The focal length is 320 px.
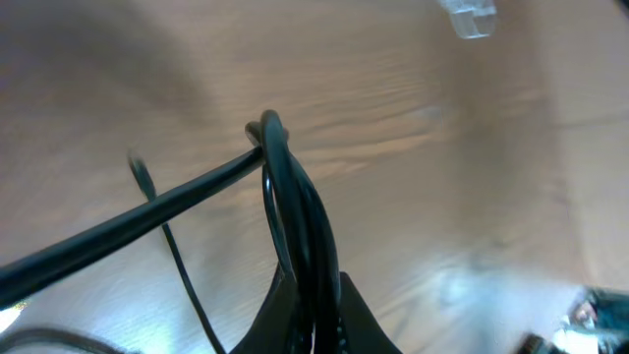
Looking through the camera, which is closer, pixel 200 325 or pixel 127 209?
pixel 127 209

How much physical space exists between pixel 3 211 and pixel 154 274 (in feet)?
0.31

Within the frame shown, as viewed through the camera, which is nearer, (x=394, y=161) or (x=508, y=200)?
(x=394, y=161)

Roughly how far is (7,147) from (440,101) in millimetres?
477

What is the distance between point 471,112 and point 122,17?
49.3 cm

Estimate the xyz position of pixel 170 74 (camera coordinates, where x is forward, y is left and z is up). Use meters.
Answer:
(0.253, 0.116, 0.082)

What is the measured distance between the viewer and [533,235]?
617mm

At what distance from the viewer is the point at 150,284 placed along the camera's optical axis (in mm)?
231

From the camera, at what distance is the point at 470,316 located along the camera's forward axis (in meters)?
0.47

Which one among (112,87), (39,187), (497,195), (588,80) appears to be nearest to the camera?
(39,187)

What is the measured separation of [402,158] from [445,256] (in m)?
0.15

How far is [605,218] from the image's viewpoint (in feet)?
2.42

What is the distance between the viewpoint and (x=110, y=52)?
230 mm

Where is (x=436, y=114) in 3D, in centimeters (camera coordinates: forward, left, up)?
(46.4, -17.5, 9.2)

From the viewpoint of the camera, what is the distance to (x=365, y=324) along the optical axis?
0.212 ft

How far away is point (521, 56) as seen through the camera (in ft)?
2.20

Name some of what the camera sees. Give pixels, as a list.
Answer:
- black cable (285, 187)

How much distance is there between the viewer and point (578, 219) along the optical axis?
779 millimetres
